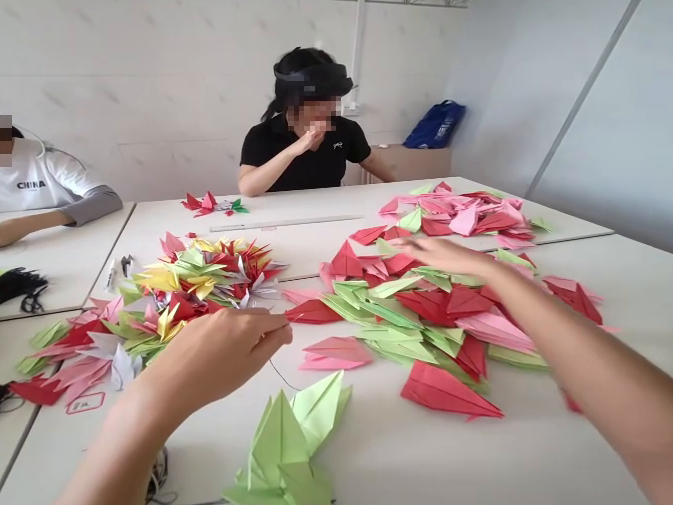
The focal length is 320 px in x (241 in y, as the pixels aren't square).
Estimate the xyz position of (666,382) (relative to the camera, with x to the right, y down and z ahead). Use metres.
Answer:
(0.273, 0.143, 0.301)

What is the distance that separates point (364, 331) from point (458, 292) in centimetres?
17.7

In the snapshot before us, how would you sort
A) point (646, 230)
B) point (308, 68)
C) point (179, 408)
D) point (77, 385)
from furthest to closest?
point (646, 230)
point (308, 68)
point (77, 385)
point (179, 408)

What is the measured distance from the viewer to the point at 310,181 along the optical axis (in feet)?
3.87

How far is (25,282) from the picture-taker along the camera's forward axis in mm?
550

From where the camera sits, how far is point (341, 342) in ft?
1.53

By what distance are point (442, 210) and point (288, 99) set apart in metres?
0.66

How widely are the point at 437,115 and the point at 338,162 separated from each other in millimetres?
1199

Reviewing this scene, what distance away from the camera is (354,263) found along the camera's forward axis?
63.0 cm

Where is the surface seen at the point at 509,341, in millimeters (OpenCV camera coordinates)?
(251, 171, 501)

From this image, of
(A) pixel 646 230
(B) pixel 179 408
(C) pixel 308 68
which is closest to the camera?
(B) pixel 179 408

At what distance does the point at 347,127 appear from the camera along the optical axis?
1.14 m

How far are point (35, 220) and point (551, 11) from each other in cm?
207.3

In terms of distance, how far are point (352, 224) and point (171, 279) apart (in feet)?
1.72

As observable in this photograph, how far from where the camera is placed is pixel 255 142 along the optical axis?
3.523ft

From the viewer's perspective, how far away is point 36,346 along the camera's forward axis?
17.71 inches

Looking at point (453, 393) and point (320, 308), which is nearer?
point (453, 393)

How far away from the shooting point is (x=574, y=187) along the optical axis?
62.09 inches

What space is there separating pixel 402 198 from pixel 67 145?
1.87 metres

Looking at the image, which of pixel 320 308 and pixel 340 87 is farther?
pixel 340 87

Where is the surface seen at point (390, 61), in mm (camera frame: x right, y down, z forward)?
(326, -1540, 1863)

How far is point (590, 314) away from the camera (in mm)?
565

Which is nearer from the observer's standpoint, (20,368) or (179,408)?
(179,408)
